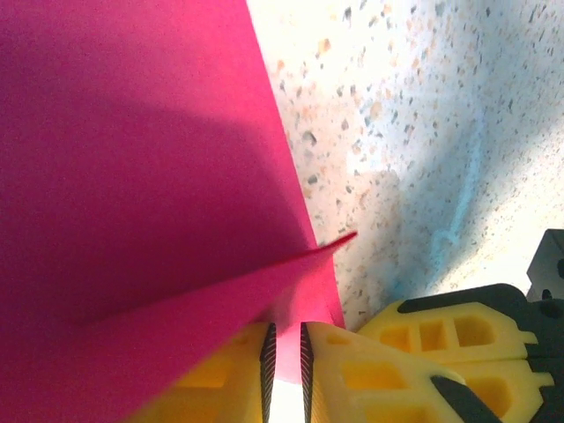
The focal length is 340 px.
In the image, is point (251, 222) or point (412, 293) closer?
point (251, 222)

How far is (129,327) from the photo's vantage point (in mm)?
65

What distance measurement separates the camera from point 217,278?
0.07 metres

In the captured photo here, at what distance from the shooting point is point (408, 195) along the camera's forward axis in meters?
0.12

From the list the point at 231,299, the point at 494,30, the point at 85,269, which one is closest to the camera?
the point at 85,269

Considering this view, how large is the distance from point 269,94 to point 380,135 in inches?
1.56

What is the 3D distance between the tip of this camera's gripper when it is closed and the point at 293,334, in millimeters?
6

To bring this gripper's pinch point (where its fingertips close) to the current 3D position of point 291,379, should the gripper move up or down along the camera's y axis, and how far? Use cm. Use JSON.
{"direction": "down", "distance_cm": 1.9}

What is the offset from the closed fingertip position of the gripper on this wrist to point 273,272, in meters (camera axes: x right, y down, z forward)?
(-0.003, -0.019, -0.010)

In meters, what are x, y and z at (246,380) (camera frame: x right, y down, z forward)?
(-0.006, 0.030, 0.061)

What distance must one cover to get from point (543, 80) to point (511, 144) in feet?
0.10

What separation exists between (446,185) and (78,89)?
0.403ft

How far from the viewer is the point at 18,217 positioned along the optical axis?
0.161ft

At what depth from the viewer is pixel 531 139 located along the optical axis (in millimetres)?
172

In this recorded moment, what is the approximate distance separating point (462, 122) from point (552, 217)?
0.21 metres

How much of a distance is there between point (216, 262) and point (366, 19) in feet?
0.21

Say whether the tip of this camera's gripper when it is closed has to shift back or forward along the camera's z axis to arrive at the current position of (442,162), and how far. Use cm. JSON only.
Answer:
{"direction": "forward", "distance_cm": 2.9}

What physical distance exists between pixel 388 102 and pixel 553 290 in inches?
3.53

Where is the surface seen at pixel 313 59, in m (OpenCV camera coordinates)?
(0.007, -0.032, 0.071)

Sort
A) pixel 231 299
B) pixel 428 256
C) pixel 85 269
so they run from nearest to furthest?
pixel 85 269, pixel 231 299, pixel 428 256

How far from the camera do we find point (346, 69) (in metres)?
0.08

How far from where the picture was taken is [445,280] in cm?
16.5

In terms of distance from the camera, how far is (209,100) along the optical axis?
60mm

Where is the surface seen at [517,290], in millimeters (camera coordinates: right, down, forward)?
(76, 26, 110)

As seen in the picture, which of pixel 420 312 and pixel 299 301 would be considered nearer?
pixel 299 301

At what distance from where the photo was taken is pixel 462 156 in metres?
0.13

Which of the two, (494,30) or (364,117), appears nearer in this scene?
(364,117)
